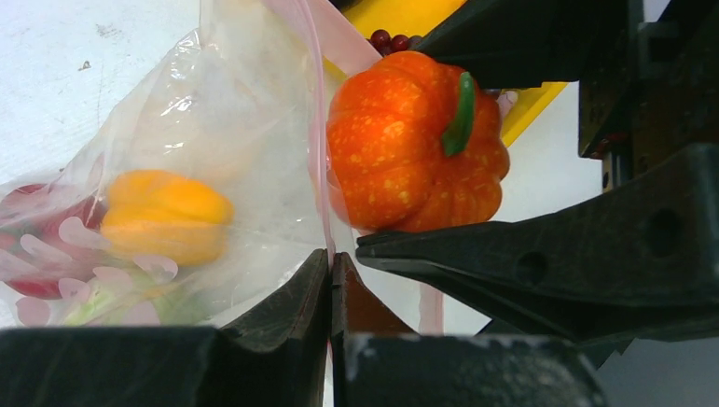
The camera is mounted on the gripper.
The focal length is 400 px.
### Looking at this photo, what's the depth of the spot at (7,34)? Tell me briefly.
13.0 inches or so.

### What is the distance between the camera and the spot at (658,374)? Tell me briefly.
Roughly 19.6 inches from the viewpoint.

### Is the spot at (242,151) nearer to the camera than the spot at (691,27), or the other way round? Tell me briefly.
The spot at (691,27) is closest.

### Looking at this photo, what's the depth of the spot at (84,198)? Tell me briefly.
Depth: 12.6 inches.

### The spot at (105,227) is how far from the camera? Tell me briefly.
I'd estimate 11.9 inches.

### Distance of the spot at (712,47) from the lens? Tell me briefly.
That's 3.2 inches.

